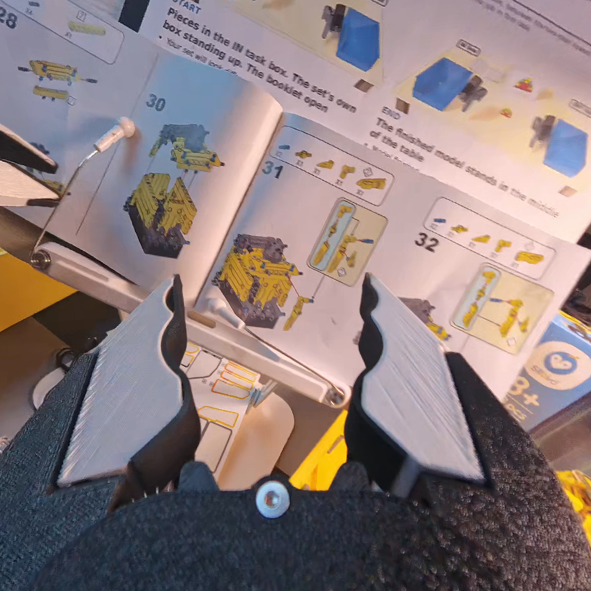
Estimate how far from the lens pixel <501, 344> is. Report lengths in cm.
17.1
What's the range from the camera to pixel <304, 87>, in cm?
17.4
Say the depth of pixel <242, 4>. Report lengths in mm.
172
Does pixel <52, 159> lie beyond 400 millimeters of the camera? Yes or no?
no
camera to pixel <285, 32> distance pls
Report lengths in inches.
6.8
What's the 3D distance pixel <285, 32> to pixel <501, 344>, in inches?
8.2
